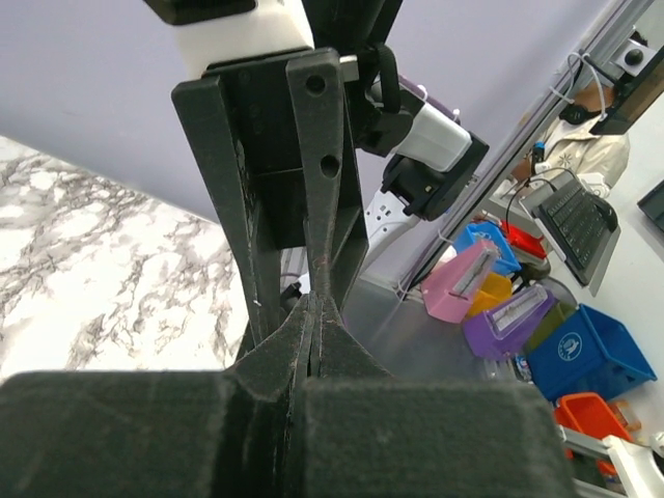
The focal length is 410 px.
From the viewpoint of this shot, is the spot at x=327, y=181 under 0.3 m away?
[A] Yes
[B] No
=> A
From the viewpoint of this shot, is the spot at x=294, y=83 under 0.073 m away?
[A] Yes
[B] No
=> B
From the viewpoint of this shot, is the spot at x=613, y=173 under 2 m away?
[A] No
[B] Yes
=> B
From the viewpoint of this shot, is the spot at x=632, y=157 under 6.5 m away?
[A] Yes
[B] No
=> A
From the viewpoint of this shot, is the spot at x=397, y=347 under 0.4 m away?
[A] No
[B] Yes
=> A
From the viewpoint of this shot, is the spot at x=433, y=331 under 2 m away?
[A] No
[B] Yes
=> B
